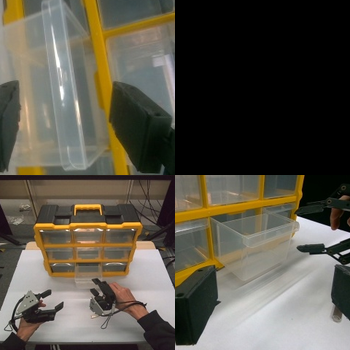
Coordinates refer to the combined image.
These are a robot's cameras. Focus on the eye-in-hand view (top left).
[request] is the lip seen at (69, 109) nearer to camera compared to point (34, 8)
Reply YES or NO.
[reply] YES.
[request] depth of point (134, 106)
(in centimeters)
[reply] 8.3 centimeters.
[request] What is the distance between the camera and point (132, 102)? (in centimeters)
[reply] 8.5 centimeters.
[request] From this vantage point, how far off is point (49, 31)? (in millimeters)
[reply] 134 millimeters.
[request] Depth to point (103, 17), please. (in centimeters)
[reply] 23.5 centimeters.
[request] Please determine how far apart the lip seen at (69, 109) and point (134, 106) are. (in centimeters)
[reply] 5.3 centimeters.
